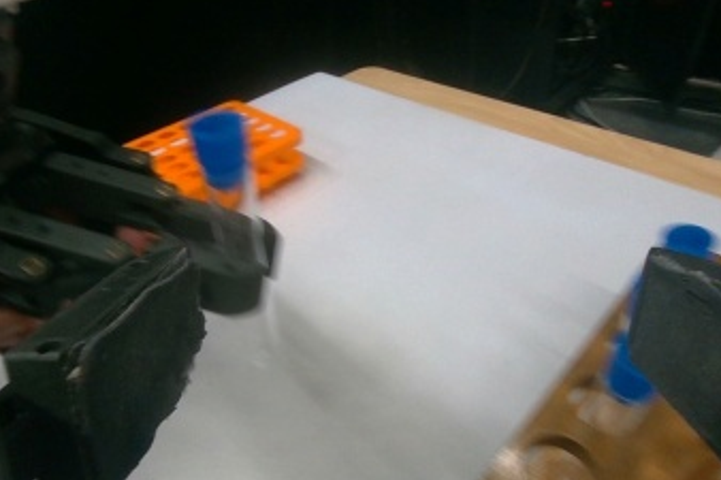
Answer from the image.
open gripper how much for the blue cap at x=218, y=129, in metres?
Close to 0.013 metres.
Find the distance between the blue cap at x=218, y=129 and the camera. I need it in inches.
I'd estimate 5.0 inches.
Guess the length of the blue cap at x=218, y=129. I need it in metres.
Best guess, 0.021 metres.
